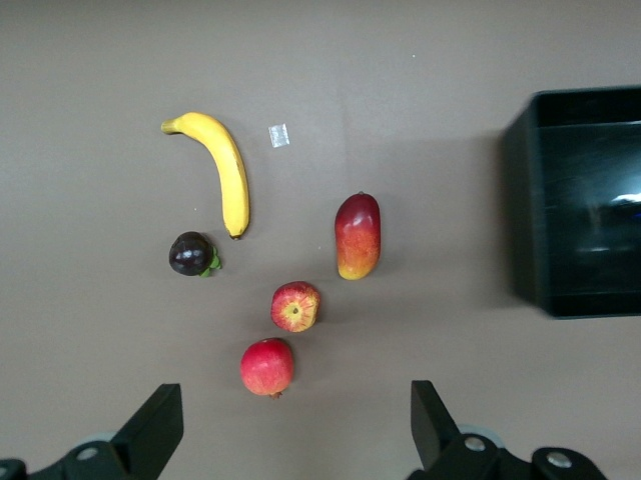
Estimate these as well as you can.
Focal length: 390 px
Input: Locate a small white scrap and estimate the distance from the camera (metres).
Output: (278, 135), 0.547m
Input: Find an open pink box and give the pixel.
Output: There isn't an open pink box in this view.
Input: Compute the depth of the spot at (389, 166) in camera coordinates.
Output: The depth of the spot at (389, 166) is 0.550m.
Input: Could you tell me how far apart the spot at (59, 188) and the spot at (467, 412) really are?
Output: A string stretched from the spot at (59, 188) to the spot at (467, 412) would measure 0.707m.
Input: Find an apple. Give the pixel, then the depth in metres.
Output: (295, 306), 0.531m
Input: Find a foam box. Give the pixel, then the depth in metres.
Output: This photo doesn't show any foam box.
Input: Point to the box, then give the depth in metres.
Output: (520, 201), 0.505m
